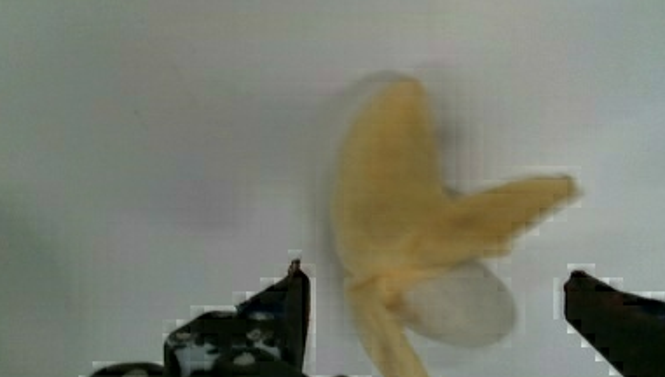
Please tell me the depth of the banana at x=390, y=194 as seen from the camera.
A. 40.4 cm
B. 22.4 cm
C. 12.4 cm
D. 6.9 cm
B
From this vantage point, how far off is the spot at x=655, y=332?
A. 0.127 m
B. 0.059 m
A
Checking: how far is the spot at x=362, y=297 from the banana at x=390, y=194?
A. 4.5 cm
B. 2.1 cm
A
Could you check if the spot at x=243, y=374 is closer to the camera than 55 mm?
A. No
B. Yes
A
